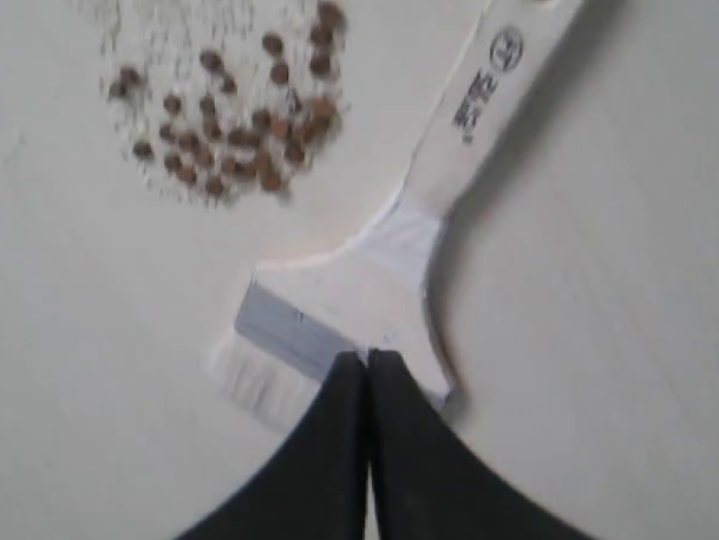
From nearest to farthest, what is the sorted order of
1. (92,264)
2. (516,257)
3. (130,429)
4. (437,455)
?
1. (437,455)
2. (516,257)
3. (92,264)
4. (130,429)

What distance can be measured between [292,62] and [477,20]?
0.07 m

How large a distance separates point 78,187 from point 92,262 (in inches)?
1.52

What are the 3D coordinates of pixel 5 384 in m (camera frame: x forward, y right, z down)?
(0.344, -0.205, 0.066)

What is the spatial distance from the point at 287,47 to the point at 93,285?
16.0 centimetres

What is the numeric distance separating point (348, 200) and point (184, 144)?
0.236 feet

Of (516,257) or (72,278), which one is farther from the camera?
(72,278)

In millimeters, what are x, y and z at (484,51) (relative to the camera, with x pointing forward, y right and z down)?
(177, 39, -67)

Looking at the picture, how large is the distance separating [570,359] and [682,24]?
122 millimetres

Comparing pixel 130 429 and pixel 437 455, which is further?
pixel 130 429

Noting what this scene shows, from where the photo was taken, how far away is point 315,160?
22.4 centimetres

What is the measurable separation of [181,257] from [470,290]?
13.1cm

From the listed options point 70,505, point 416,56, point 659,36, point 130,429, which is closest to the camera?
point 659,36

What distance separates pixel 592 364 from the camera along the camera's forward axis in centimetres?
22.4

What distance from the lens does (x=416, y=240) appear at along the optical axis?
0.21 metres

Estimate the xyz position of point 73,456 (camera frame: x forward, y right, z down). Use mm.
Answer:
(353, -169, 110)

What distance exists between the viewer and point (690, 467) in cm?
23.0

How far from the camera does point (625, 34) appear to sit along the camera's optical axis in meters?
0.17

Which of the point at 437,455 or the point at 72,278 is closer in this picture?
the point at 437,455

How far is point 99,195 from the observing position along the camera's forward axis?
0.868ft

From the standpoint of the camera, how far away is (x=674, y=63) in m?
0.17

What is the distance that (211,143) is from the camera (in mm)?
233

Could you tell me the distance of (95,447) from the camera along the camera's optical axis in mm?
344
